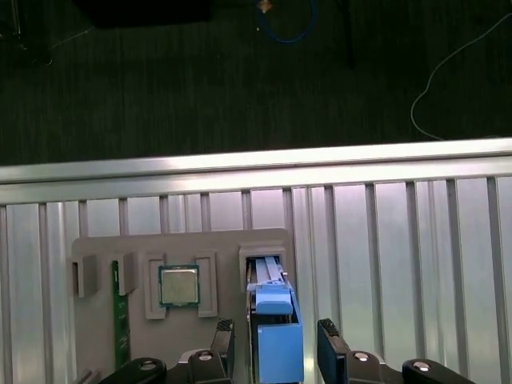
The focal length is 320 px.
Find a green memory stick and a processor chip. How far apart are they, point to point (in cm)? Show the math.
Green memory stick: at (122, 321), depth ≈ 27.8 cm
Processor chip: at (178, 286), depth ≈ 28.1 cm
Difference across the image ≈ 5.9 cm
Depth difference = 28.1 − 27.8 = 0.3 cm
Total distance = √(difference across the image² + depth difference²) = √(5.9² + 0.3²) = 5.9 cm
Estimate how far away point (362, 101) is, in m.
1.130
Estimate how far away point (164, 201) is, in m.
0.304
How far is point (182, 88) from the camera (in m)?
1.126
